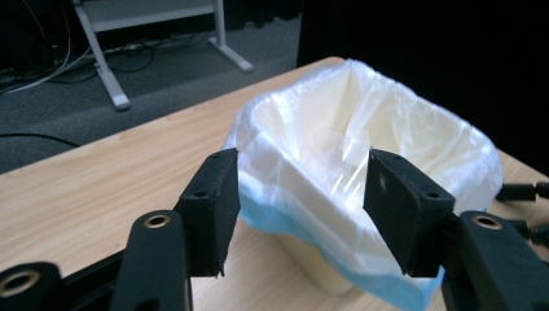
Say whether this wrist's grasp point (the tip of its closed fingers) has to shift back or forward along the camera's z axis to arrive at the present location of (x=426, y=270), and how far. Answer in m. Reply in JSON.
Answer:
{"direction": "back", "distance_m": 0.040}

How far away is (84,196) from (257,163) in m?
0.249

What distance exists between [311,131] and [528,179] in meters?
0.342

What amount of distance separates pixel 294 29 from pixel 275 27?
154 mm

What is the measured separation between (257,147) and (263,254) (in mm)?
143

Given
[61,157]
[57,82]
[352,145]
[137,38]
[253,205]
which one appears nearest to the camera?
[253,205]

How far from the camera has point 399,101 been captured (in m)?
0.279

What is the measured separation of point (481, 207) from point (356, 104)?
150 mm

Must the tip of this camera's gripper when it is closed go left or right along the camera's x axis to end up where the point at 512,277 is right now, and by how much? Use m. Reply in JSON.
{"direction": "right", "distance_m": 0.032}

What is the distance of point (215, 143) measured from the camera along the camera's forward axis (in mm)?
412

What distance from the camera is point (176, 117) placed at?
44.5 centimetres

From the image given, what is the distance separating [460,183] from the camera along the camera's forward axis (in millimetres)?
198

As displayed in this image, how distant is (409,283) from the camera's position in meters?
0.171

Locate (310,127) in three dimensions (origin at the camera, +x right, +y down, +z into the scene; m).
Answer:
(0.039, -0.031, 0.314)

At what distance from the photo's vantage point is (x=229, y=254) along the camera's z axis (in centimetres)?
30.1

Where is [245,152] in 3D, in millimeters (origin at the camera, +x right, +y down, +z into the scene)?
(-23, -3, 219)

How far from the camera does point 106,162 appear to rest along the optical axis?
0.373 m

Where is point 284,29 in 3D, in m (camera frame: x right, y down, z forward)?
(0.074, -0.994, 2.200)

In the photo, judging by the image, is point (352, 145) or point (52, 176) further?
point (52, 176)

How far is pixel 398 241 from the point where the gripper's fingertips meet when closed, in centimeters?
4.6

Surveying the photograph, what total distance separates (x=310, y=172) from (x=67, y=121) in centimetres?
152.8

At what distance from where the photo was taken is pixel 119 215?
321 mm

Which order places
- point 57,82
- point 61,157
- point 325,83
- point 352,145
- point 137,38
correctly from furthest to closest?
1. point 137,38
2. point 57,82
3. point 61,157
4. point 352,145
5. point 325,83

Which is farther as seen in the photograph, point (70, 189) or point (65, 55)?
point (65, 55)

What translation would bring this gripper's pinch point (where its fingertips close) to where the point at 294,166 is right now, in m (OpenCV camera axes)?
(0.004, 0.000, 0.087)

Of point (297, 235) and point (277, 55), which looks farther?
point (277, 55)

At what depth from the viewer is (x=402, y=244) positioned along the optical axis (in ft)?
0.254
